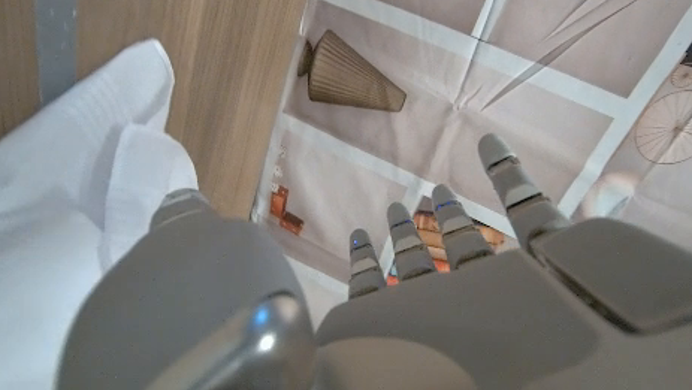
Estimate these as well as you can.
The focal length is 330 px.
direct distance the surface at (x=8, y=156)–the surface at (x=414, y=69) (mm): 328
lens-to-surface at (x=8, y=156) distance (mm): 157
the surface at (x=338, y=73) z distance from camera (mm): 388
